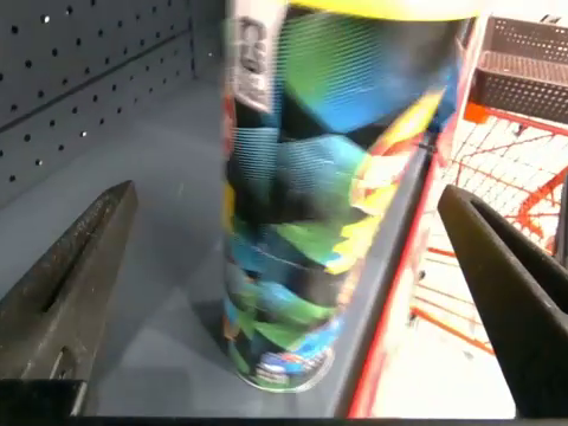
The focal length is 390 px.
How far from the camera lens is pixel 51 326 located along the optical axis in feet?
0.230

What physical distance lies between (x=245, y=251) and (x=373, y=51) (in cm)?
7.9

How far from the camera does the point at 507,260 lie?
95 mm

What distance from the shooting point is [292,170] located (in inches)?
4.08

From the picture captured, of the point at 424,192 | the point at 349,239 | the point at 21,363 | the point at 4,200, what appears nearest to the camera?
the point at 21,363

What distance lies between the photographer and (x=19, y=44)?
26.9cm

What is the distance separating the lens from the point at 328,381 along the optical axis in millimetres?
218

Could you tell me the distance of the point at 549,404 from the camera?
80 mm

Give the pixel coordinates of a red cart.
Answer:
(542, 130)

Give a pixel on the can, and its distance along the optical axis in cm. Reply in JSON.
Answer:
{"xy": [341, 189], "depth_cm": 10.8}

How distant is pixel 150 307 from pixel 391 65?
20.2 cm

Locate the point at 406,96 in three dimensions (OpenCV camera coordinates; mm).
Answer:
(28, -27, 91)

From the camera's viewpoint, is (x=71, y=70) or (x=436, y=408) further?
(x=436, y=408)

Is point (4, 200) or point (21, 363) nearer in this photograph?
point (21, 363)

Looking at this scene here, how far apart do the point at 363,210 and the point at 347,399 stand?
0.467ft

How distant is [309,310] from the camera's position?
150mm

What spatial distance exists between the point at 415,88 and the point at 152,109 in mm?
364

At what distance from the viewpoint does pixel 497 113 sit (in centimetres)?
77.3

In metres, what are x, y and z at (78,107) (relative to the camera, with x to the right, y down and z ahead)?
(-0.181, -0.094, 0.329)
